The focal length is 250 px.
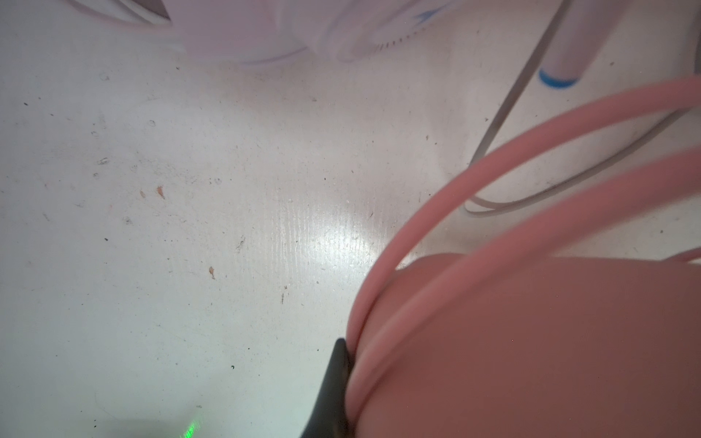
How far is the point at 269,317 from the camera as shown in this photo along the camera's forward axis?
20.7cm

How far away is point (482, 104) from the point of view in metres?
0.14

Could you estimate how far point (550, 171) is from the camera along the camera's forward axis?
0.530 feet

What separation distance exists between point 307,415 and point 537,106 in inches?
12.90

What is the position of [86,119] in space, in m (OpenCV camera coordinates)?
(-0.157, -0.053, 0.144)

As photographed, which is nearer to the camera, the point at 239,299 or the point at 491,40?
the point at 491,40

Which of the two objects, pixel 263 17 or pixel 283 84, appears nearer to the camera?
pixel 263 17

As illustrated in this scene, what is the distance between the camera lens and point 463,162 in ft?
0.52

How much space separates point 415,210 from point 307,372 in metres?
0.18

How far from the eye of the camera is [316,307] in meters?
0.20

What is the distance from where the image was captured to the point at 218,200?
0.544ft

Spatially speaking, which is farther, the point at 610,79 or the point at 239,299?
the point at 239,299

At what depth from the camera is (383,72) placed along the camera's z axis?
0.14m

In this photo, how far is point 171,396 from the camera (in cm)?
24.7

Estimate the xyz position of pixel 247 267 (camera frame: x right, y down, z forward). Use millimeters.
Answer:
(-80, 37, 187)

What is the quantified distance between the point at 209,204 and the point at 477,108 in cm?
18.0

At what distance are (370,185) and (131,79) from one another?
148 millimetres
